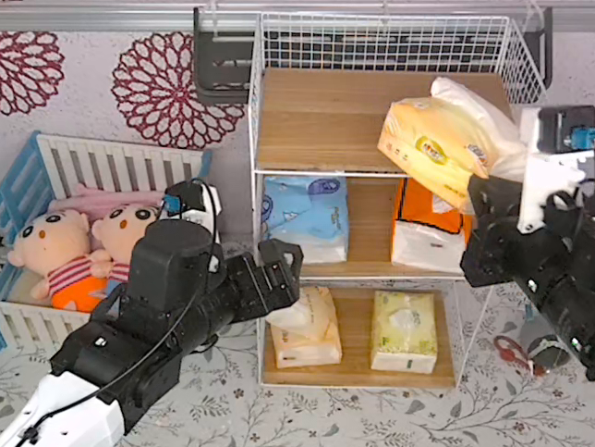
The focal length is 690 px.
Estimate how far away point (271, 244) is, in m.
0.664
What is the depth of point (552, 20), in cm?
92.4
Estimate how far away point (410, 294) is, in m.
1.080
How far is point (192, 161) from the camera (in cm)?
107.3
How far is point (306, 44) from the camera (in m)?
0.834
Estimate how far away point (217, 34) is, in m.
0.954
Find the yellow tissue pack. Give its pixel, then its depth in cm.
(451, 137), 61.3 cm
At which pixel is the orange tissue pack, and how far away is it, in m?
(418, 241), 0.807 m
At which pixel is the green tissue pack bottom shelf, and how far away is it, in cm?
(405, 324), 103.2 cm
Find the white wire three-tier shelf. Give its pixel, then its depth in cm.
(378, 136), 67.8 cm
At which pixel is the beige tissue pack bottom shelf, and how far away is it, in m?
(306, 333), 1.031 m
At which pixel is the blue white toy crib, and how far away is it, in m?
(80, 163), 1.120 m
